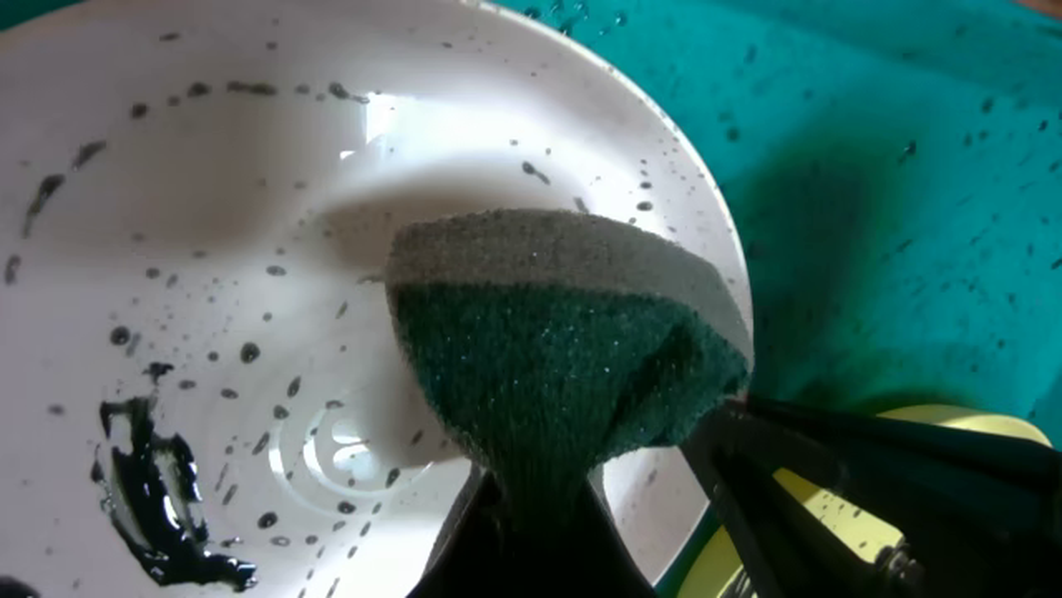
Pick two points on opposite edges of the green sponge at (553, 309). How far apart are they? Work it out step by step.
Actual size ≈ 4.1 cm
Edge pixels: (488, 213), (646, 445)
Size in the image = √((646 − 488)² + (445 − 213)²) = 281 px
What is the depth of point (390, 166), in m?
0.112
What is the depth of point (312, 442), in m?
0.131
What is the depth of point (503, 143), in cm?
11.6
